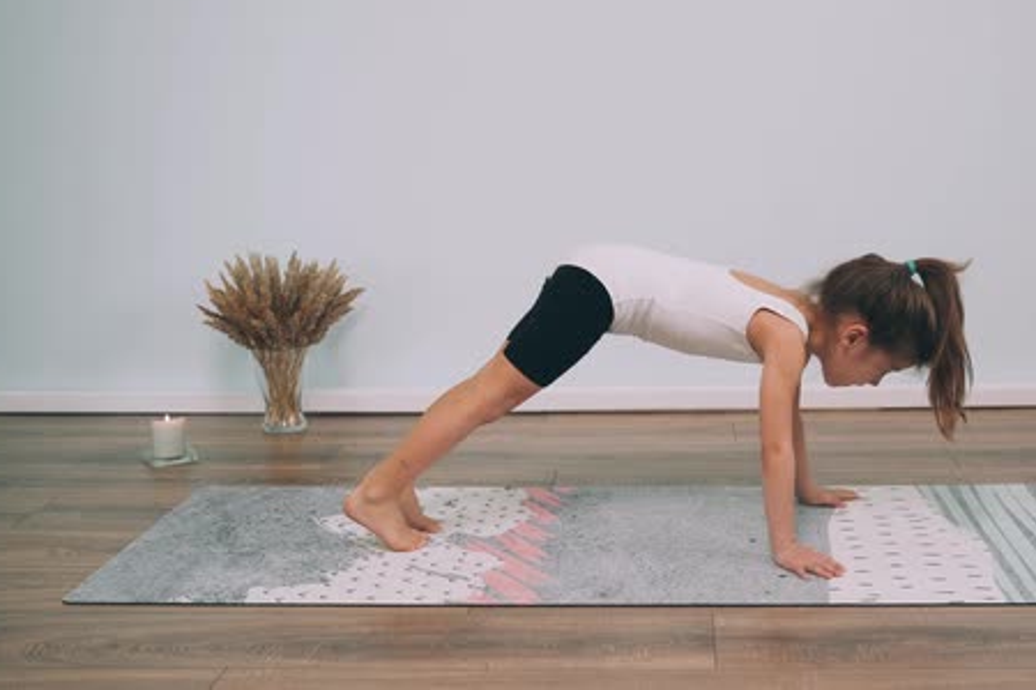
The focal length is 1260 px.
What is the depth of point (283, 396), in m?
2.998
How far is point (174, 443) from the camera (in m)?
2.715
